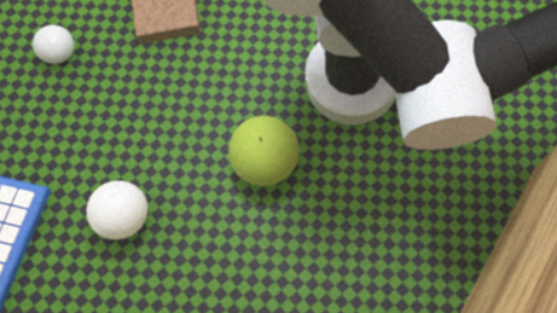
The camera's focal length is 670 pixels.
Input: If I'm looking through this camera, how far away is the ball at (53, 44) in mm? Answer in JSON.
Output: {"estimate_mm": 760}
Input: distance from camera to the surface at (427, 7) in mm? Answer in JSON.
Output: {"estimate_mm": 783}
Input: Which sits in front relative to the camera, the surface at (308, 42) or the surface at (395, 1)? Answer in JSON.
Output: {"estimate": "surface at (395, 1)"}
